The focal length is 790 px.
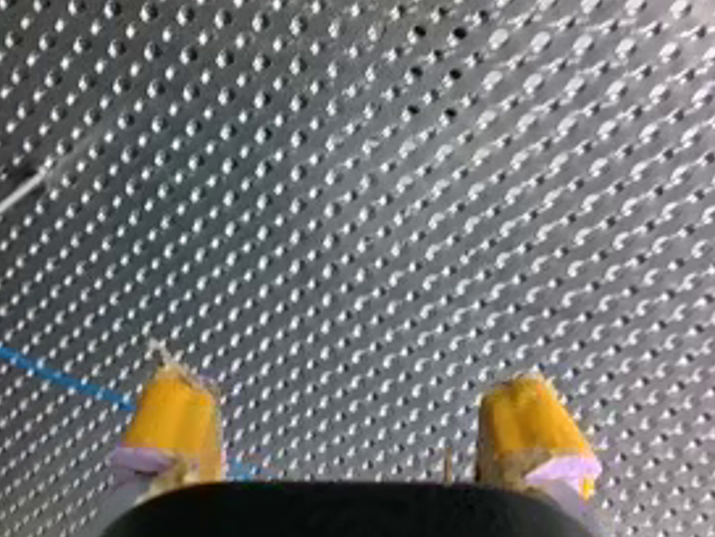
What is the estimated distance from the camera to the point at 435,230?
449 millimetres

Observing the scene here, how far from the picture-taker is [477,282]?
0.461m

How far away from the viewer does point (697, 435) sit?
1.601ft

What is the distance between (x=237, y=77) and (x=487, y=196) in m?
0.149

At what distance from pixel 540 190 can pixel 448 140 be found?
5.7 centimetres

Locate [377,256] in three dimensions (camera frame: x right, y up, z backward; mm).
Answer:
(12, 7, -463)

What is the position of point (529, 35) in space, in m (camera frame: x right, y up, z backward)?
(0.083, 0.113, -0.388)

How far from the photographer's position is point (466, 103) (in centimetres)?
41.0

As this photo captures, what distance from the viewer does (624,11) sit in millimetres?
377

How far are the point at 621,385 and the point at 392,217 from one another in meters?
0.173

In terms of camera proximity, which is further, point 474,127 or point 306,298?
point 306,298

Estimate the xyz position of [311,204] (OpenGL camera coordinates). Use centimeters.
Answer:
(-2.6, 3.7, -45.3)

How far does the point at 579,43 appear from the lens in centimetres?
38.7

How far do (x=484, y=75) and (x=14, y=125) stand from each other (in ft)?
0.889

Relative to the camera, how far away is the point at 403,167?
43.3 centimetres

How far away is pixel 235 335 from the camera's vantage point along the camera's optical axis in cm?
50.8

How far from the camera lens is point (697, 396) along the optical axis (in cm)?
47.4

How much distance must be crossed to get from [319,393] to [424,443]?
78mm

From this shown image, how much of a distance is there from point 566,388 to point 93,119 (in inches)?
12.66

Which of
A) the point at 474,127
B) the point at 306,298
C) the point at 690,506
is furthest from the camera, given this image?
the point at 690,506

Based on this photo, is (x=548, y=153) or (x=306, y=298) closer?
(x=548, y=153)

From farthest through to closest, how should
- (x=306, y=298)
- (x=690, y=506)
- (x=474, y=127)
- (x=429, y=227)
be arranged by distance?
(x=690, y=506)
(x=306, y=298)
(x=429, y=227)
(x=474, y=127)

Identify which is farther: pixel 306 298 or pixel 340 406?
pixel 340 406
